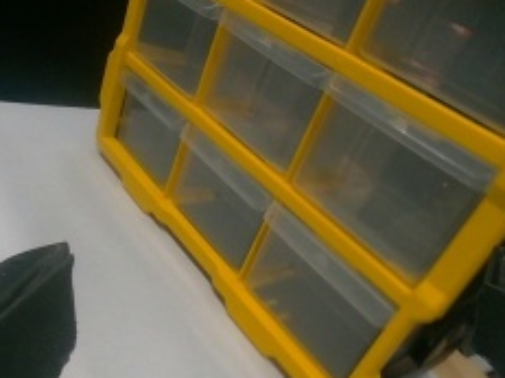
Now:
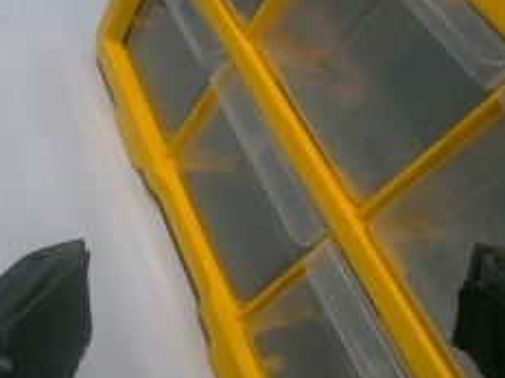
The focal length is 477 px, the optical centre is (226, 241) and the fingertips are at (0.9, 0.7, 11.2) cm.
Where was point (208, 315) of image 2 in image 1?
[219, 284]
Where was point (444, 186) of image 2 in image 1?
[331, 153]
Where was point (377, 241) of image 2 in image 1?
[301, 191]
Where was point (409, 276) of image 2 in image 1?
[327, 206]
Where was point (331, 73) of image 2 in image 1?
[258, 114]
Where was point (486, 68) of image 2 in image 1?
[316, 79]
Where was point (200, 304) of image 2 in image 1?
[212, 281]
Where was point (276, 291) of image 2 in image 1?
[256, 249]
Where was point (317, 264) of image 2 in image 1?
[273, 218]
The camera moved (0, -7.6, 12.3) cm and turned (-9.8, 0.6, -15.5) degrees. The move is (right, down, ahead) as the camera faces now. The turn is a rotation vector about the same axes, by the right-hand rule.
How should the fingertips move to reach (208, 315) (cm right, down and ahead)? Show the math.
Match in image 1: (219, 284)
Lens distortion: small
Corrected for the turn = (219, 284) rotated by (9.8, -0.6, 15.5) degrees = (214, 199)
Disparity in y = 199 − 315 = -116 px
Pixels from centre = 199 − 241 = -42 px
Depth = (focal length × move down − pixels from centre × move ahead) ÷ disparity = (477 × (-7.6) − (-42) × 12.3) ÷ (-116) = (-3625.2 − (-516.6)) ÷ (-116) = -3108.6 ÷ (-116) = 26.8 cm
Right of the camera = (x − centre x) × depth ÷ focal length = (208 − 226) × 26.8 ÷ 477 = -1.0 cm
Down from the camera = (y − centre y) × depth ÷ focal length = (315 − 241) × 26.8 ÷ 477 = 4.2 cm
Offset = (right, down, depth) − fingertips = (-1.0, 4.2, 26.8) − (0.9, 0.7, 11.2) = (-1.9, 3.5, 15.6) cm
Between the fingers? no
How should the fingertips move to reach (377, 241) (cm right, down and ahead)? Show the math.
Match in image 1: (301, 191)
Lens distortion: small
Corrected for the turn = (301, 191) rotated by (9.8, -0.6, 15.5) degrees = (320, 130)
Disparity in y = 130 − 241 = -111 px
Pixels from centre = 130 − 241 = -111 px
Depth = (focal length × move down − pixels from centre × move ahead) ÷ disparity = (477 × (-7.6) − (-111) × 12.3) ÷ (-111) = (-3625.2 − (-1365.3)) ÷ (-111) = -2259.9 ÷ (-111) = 20.4 cm
Right of the camera = (x − centre x) × depth ÷ focal length = (377 − 226) × 20.4 ÷ 477 = 6.5 cm
Down from the camera = (y − centre y) × depth ÷ focal length = (241 − 241) × 20.4 ÷ 477 = 0.0 cm
Offset = (right, down, depth) − fingertips = (6.5, 0.0, 20.4) − (0.9, 0.7, 11.2) = (5.6, -0.7, 9.2) cm
Between the fingers? no
